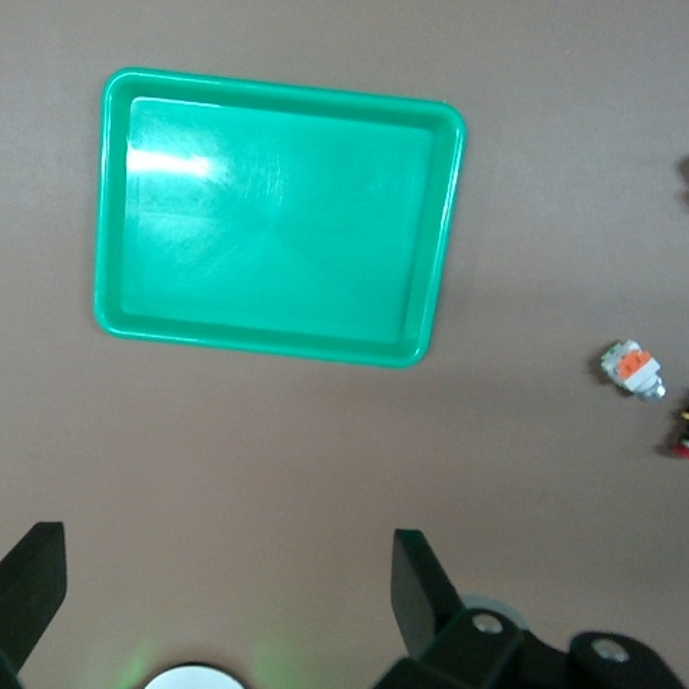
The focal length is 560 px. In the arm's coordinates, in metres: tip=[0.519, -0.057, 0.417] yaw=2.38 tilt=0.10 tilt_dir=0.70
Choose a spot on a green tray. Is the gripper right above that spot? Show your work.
Green tray: pixel (274, 221)
Going straight down, the gripper lands at: (258, 336)
Error right in the image ~ 0.018 m
Error up in the image ~ 0.114 m
Image right, in the arm's axes = (cos(yaw), sin(yaw)) = (cos(2.38), sin(2.38)) = (-0.724, 0.690)
Image up, in the arm's axes = (-sin(yaw), cos(yaw)) = (-0.690, -0.724)
Move = error right * image right + error up * image up = 0.018 * (-0.724, 0.690) + 0.114 * (-0.690, -0.724) = (-0.092, -0.070) m
Goal = tip + move = (0.519, -0.057) + (-0.092, -0.070) = (0.427, -0.127) m
Length of the move = sqrt((-0.092)**2 + (-0.070)**2) = 0.116 m
Lined up (within 0.02 m)? 0.116 >= 0.02, so no
